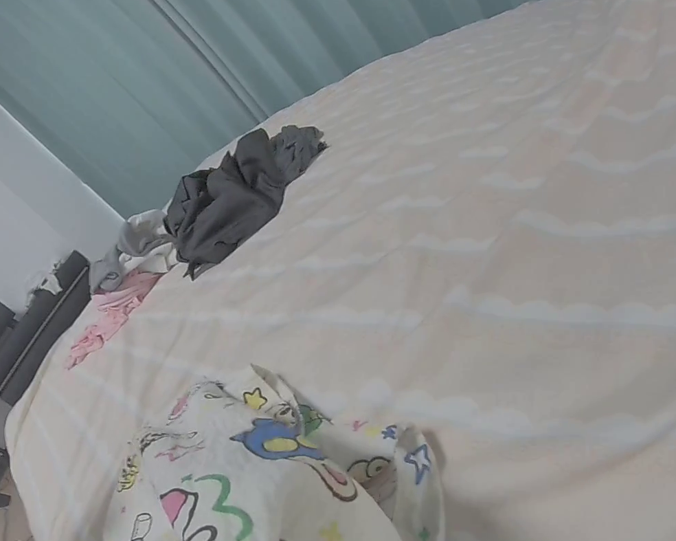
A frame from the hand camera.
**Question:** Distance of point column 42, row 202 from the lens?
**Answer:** 2.006 meters

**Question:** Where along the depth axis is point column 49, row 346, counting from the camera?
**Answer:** 1.861 meters

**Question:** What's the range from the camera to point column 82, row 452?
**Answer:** 0.372 meters

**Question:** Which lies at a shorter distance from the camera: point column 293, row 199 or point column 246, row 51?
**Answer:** Point column 293, row 199

